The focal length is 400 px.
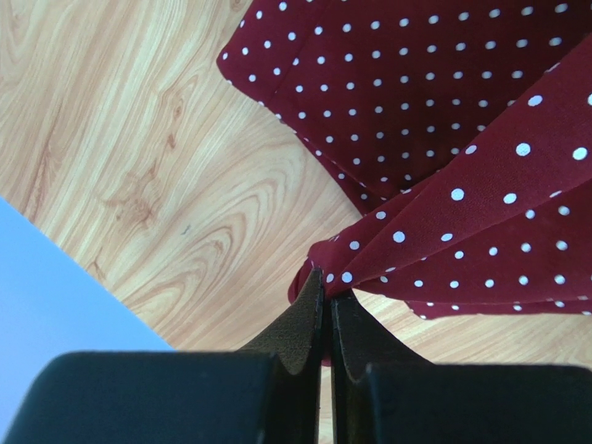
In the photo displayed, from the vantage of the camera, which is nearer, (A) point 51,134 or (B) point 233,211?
(B) point 233,211

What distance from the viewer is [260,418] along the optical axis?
0.031 m

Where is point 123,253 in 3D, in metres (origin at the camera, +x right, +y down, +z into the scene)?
(-0.139, 0.025, 0.338)

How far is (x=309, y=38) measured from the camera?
0.196 m

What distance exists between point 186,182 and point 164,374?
0.832ft

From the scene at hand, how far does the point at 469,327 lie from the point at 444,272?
0.264 feet

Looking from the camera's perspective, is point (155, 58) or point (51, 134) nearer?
point (155, 58)

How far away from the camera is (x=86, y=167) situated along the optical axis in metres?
0.305

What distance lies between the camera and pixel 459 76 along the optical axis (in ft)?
0.584

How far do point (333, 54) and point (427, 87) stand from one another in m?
0.048

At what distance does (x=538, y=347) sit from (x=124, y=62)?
1.002 ft

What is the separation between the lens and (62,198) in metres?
0.332

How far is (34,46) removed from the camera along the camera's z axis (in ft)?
0.882

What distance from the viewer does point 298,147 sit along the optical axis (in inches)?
9.12

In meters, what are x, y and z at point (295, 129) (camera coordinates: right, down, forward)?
(0.000, -0.050, 0.218)

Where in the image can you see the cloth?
[524,157]

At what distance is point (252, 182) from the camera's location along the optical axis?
25.6cm
